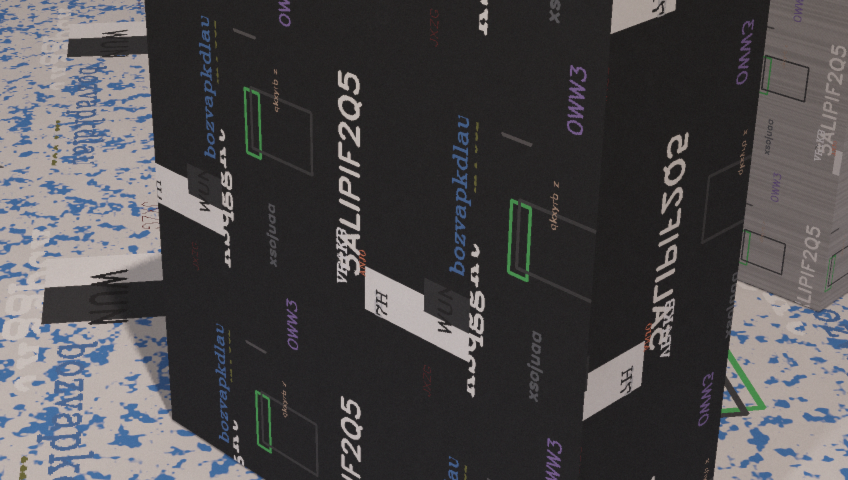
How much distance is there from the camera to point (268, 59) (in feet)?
1.429

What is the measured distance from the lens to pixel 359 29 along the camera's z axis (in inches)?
15.94

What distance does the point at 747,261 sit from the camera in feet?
2.042

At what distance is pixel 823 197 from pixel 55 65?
1.373 ft

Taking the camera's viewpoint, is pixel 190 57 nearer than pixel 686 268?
No

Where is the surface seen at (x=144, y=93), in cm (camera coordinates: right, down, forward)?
(-13.8, -7.3, 79.4)

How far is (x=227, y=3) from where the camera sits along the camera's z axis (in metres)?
0.440

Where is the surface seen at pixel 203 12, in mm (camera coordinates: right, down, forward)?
(-62, -64, 450)

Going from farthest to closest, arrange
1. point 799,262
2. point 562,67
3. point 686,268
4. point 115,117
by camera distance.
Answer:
point 115,117
point 799,262
point 686,268
point 562,67

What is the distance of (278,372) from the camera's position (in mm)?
481

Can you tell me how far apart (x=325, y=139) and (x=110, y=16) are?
499 mm

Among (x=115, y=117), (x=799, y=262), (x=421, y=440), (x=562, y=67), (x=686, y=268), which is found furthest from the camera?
(x=115, y=117)

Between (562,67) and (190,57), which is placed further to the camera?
(190,57)

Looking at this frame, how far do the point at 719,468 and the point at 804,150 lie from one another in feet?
0.446

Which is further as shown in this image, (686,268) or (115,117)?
(115,117)

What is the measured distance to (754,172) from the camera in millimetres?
606

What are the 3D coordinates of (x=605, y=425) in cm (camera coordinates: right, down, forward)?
(4.5, 4.6, 40.1)

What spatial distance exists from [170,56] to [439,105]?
11.0 cm

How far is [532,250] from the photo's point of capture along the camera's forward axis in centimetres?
38.6

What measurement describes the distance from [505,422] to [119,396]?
184mm

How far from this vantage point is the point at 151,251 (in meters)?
0.644

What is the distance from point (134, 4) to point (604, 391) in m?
0.585

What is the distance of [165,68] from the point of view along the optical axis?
47.2cm
